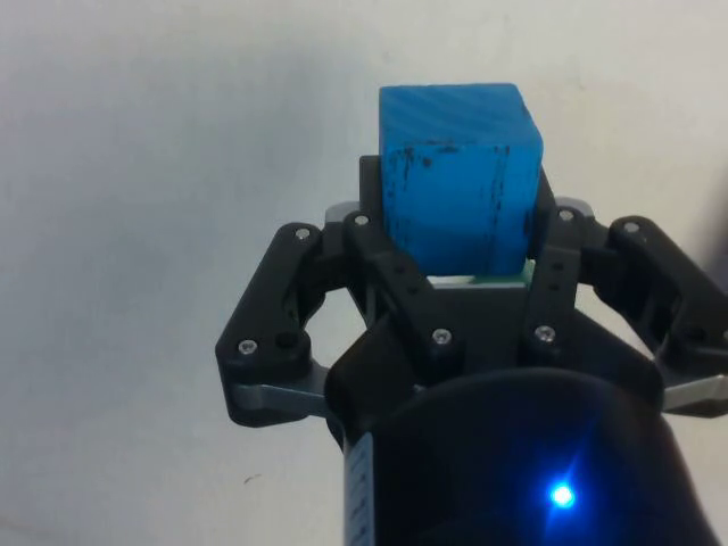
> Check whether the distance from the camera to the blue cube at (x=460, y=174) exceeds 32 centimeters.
nope
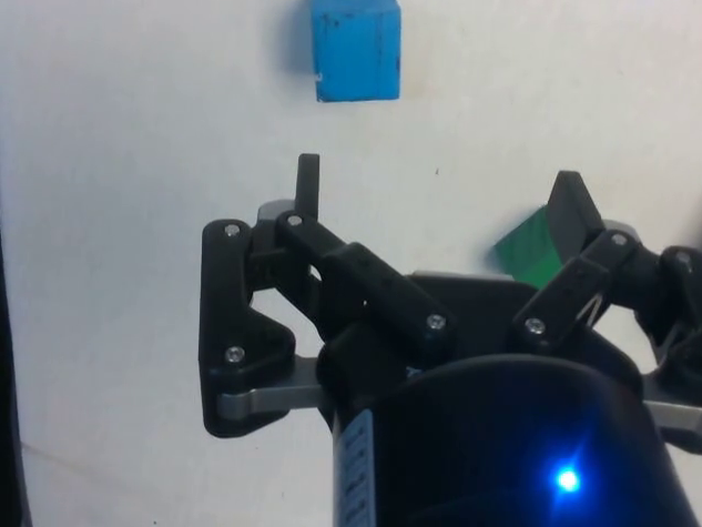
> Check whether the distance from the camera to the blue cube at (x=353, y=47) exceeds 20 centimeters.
yep
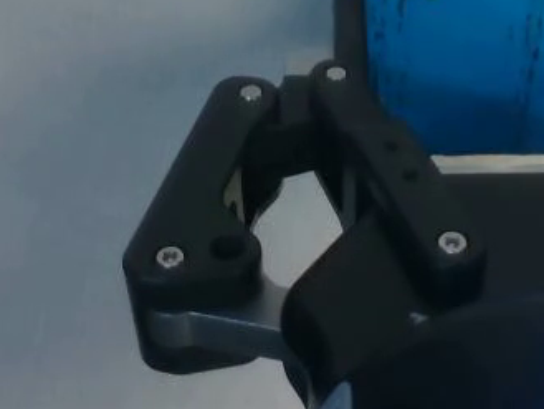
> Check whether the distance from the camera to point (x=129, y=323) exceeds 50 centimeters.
nope
